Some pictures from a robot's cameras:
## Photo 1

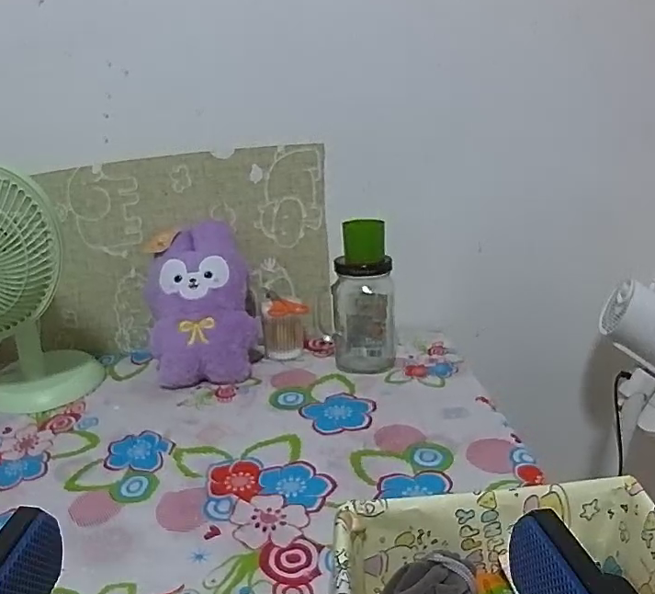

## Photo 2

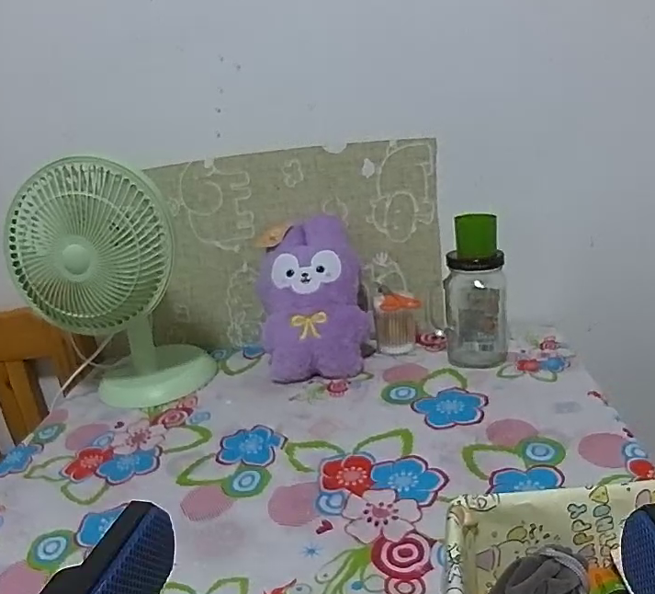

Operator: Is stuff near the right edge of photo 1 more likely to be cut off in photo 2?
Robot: Yes.
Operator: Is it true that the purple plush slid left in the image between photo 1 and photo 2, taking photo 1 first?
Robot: No.
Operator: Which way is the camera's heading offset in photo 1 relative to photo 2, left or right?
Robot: Right.
